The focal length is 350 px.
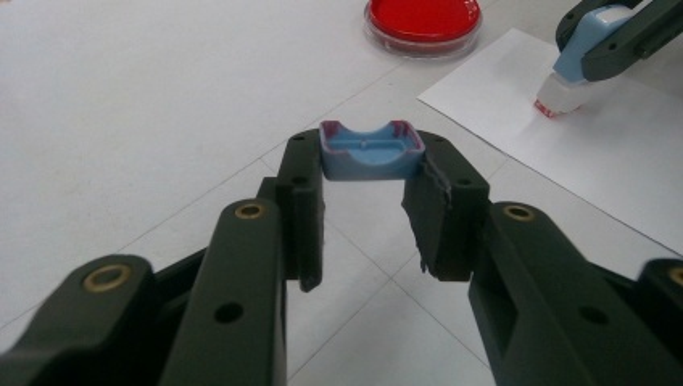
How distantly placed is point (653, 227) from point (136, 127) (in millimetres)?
267

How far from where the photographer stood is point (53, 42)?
0.254 metres

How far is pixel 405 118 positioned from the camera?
0.654ft

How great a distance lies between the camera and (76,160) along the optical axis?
187mm

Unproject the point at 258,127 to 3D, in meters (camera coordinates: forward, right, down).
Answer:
(0.198, -0.047, -0.037)

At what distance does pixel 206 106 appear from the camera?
0.687 feet

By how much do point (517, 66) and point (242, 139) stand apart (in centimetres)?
17.8

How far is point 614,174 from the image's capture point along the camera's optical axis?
6.78 inches

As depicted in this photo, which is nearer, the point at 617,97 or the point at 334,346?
the point at 334,346

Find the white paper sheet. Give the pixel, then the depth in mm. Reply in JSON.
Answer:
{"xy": [582, 153], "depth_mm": 180}

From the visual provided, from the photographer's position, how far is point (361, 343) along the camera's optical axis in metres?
0.131

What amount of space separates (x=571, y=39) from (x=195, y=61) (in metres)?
0.222

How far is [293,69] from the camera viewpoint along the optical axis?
22.8 cm

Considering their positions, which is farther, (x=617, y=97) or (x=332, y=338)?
(x=617, y=97)

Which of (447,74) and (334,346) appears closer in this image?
(334,346)

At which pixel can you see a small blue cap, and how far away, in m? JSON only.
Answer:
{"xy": [371, 153], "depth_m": 0.082}

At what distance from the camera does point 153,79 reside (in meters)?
0.226

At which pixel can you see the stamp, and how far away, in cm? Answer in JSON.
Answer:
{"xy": [569, 73], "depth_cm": 17.4}

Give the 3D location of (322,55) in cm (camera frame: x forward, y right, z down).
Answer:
(23.6, -1.3, -9.3)

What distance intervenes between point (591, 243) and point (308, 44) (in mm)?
206
